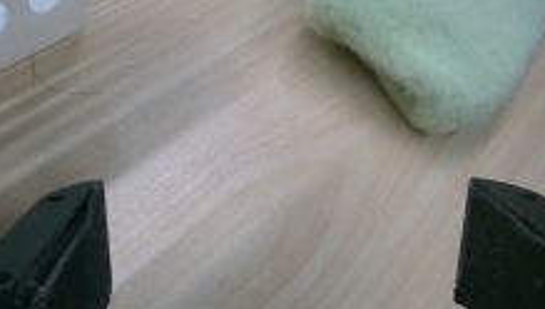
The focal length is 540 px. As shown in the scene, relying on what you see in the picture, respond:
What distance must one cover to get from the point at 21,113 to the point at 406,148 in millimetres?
110

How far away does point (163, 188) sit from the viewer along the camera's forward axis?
136 mm

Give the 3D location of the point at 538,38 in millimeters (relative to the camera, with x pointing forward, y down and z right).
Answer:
(181, -37, 86)

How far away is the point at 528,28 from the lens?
177mm

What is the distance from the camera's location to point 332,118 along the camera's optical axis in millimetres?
164

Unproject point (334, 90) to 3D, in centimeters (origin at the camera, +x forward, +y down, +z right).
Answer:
(17.0, -1.9, 1.9)

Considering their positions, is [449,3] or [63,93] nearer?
[63,93]

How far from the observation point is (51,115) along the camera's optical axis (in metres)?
0.14

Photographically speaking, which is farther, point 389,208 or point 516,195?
point 389,208

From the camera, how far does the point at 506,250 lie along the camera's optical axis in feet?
0.27

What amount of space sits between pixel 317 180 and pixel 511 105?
0.273 ft

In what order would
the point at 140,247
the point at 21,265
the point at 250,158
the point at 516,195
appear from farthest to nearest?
the point at 250,158 → the point at 140,247 → the point at 516,195 → the point at 21,265

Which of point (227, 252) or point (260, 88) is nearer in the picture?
point (227, 252)

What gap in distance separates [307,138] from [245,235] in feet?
0.12

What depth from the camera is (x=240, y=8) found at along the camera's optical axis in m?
0.18

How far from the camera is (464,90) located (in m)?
0.16

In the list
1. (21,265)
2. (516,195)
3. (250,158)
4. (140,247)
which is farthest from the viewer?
(250,158)

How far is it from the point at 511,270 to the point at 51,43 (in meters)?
0.12

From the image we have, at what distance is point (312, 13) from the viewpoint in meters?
0.16

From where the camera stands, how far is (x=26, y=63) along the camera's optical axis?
0.466 feet

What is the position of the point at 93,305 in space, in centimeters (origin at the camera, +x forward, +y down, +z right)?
(8.5, 2.4, -2.9)

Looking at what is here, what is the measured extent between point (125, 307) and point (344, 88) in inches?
3.71

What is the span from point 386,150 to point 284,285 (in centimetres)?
5.5
